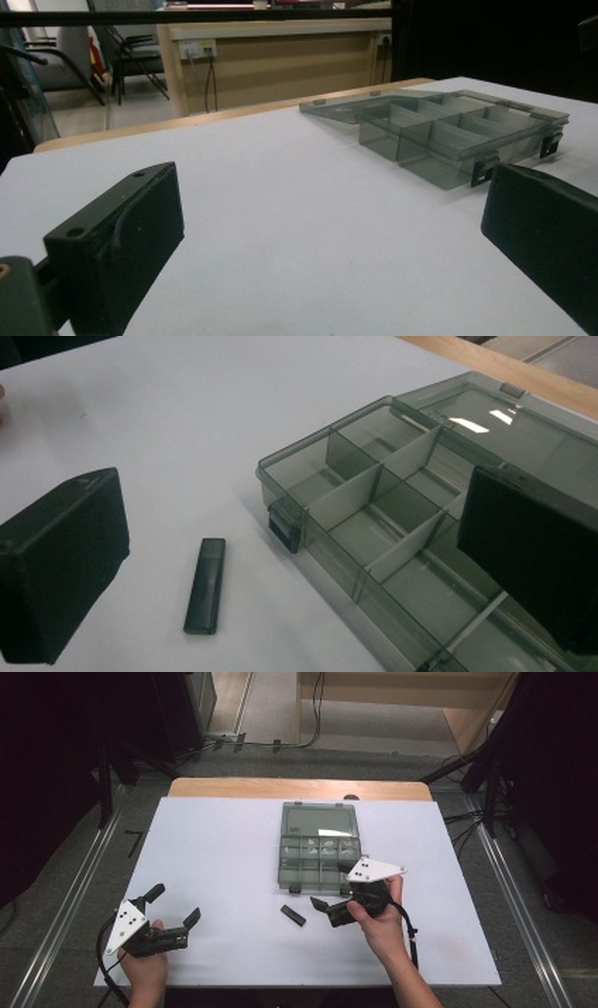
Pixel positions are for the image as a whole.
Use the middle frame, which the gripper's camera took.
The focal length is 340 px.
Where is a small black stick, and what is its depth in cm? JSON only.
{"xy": [204, 585], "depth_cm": 20.2}
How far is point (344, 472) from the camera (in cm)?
25.7
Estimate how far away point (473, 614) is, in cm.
19.2
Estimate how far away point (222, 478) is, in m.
0.271
